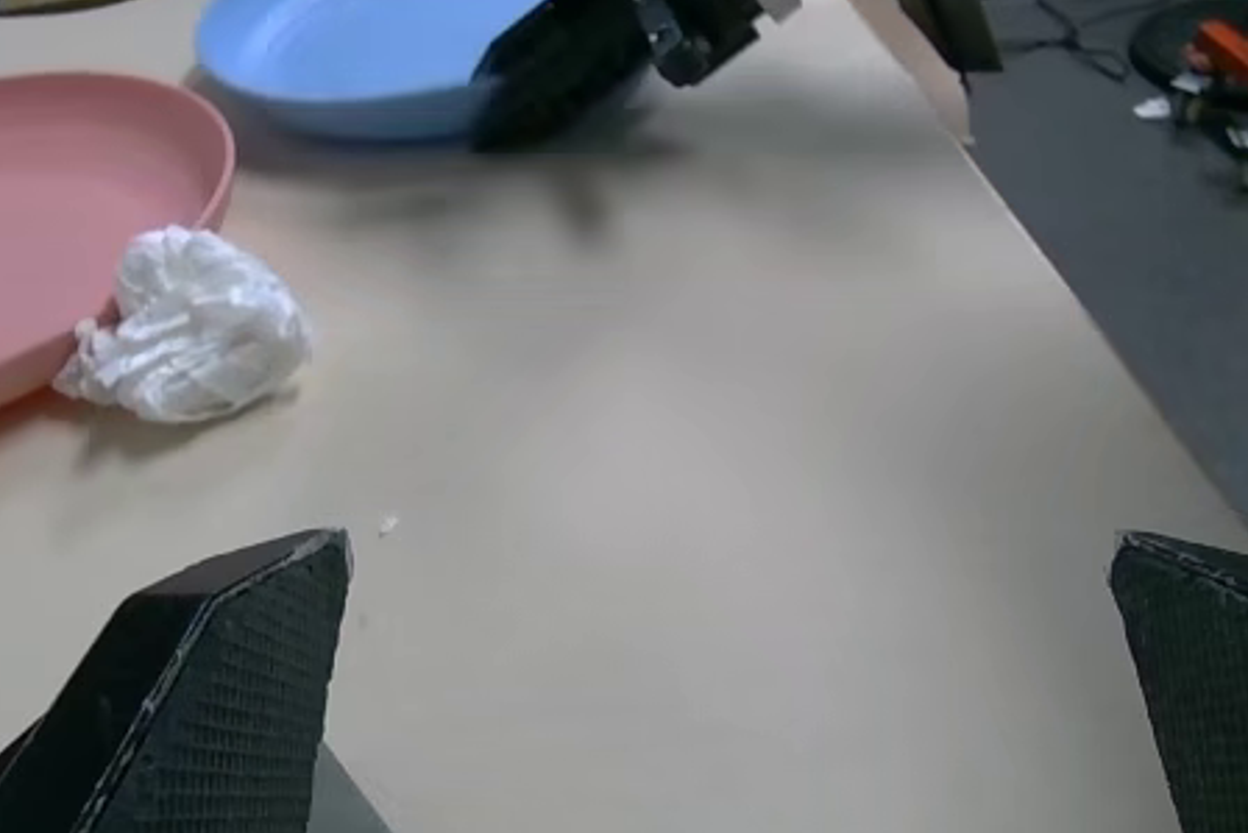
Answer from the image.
Where would the white tissue be in the camera's coordinate system (x right, y down, z forward)? Give x, y, z in mm.
(-111, -36, 292)
